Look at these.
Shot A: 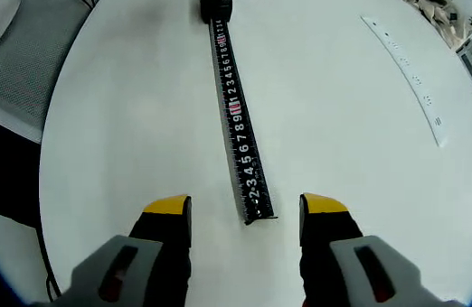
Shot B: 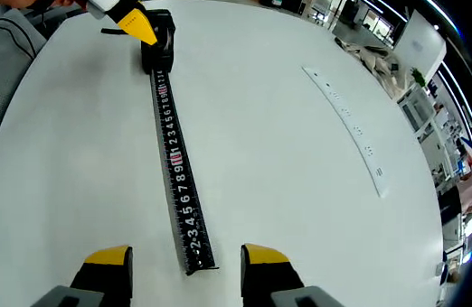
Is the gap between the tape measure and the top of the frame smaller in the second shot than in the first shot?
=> No
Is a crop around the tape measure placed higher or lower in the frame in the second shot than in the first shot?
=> Lower
